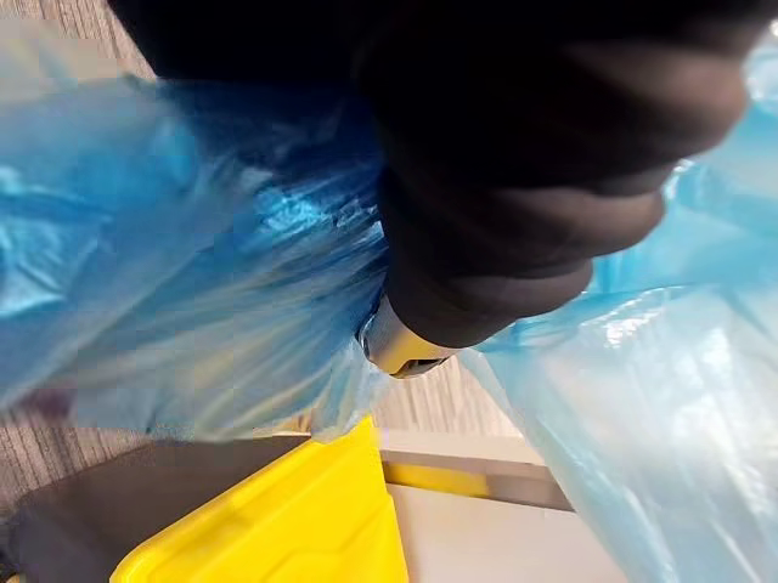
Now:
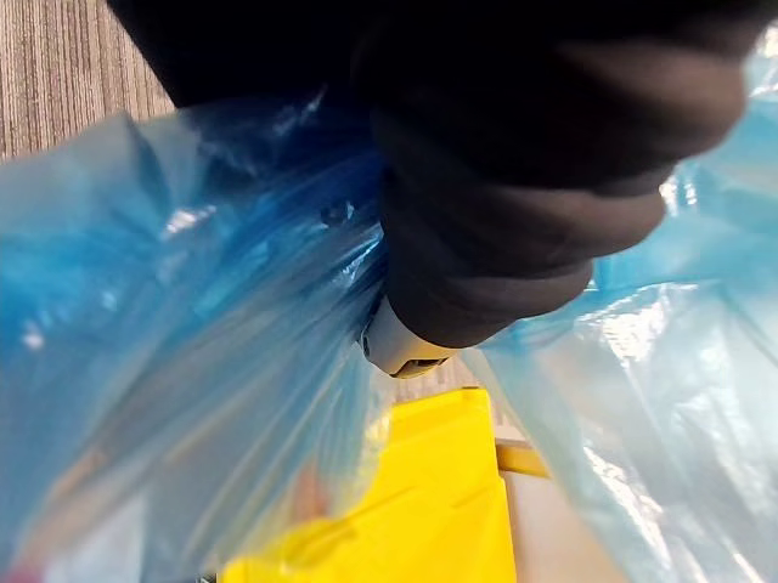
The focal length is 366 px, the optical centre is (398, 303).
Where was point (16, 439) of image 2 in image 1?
out of view
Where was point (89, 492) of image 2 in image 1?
out of view
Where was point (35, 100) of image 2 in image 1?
out of view
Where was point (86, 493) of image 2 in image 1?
out of view
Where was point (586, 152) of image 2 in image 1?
on the gripper
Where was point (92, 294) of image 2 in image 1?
out of view
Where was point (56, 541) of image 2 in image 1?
out of view
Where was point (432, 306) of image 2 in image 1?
on the gripper
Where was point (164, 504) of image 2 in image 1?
out of view
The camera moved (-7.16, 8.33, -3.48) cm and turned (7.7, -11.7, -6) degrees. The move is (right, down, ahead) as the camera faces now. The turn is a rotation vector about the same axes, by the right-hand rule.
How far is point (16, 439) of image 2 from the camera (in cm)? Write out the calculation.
Same point in image 1: out of view, so can't triangulate
Estimated depth ≈ 11.6 cm
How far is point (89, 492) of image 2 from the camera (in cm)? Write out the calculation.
Same point in image 1: out of view, so can't triangulate
Estimated depth ≈ 12.8 cm
